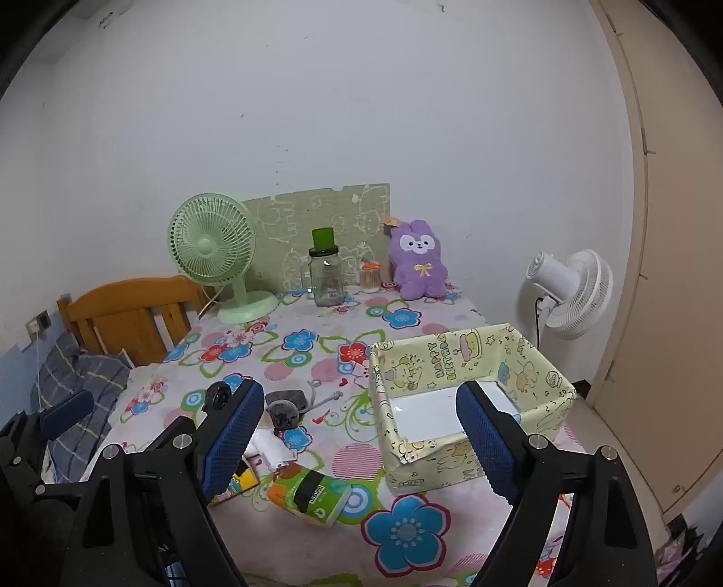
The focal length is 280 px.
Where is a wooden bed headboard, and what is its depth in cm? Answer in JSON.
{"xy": [121, 323], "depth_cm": 78.8}
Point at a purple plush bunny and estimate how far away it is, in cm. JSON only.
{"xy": [415, 251], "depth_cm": 66.9}
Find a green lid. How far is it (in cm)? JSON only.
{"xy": [322, 237], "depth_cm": 62.9}
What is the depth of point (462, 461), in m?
0.216
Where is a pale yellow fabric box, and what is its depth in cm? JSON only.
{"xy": [488, 353], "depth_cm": 35.0}
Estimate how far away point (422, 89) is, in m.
0.578
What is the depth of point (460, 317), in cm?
57.7
